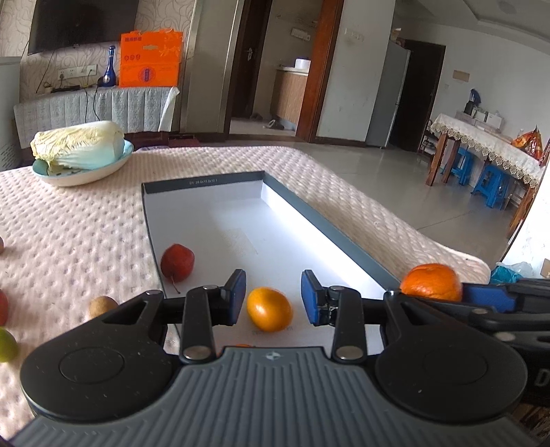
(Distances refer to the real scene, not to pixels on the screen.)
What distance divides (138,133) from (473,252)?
2420mm

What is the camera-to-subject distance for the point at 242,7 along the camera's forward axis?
1.547 metres

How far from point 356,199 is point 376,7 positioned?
9.837 feet

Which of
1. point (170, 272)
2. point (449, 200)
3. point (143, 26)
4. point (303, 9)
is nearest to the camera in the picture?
point (170, 272)

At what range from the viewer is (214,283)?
0.223 metres

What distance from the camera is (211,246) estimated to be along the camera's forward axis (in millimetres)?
264

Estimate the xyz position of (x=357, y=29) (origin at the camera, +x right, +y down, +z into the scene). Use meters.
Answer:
(0.883, -2.061, 2.072)

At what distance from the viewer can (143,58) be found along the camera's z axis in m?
1.206

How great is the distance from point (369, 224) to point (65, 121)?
5.936ft

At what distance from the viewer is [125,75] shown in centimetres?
123.0

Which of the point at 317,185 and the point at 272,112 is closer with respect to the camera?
the point at 317,185

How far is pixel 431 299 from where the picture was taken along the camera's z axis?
4.01 inches

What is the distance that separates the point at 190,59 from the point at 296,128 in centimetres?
163.2

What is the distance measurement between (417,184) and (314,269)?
2.522 m

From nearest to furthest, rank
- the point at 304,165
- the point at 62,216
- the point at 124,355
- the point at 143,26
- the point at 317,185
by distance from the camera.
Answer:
the point at 124,355, the point at 62,216, the point at 317,185, the point at 304,165, the point at 143,26

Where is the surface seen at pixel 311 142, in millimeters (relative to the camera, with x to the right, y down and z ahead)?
(395, -879, 2705)

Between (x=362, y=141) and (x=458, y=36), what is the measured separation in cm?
270.3

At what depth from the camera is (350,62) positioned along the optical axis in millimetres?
2302

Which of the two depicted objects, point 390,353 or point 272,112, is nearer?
point 390,353

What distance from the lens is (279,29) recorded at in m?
2.811

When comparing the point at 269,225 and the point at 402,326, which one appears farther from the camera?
the point at 269,225

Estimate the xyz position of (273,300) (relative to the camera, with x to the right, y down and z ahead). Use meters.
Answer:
(-0.001, 0.055, 0.179)

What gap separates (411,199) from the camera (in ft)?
6.314
